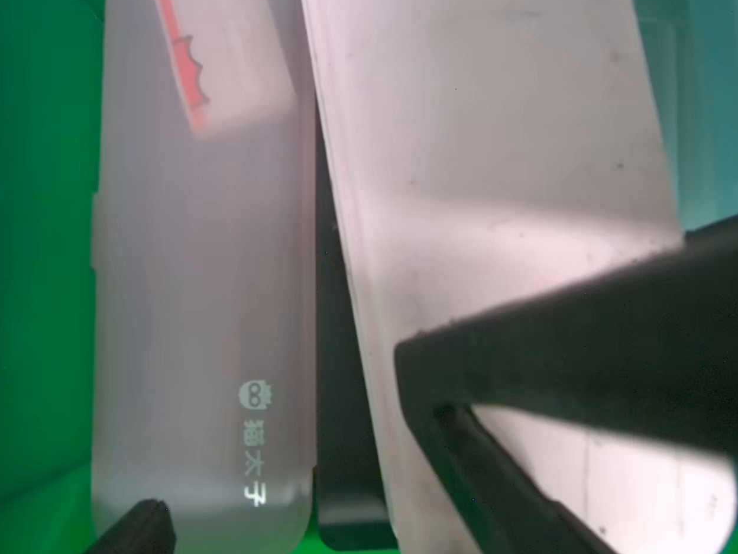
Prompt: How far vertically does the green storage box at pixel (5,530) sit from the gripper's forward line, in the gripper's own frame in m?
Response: Shift 0.011 metres down to line up.

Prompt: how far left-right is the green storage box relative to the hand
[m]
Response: Best guess: 0.090 metres left.

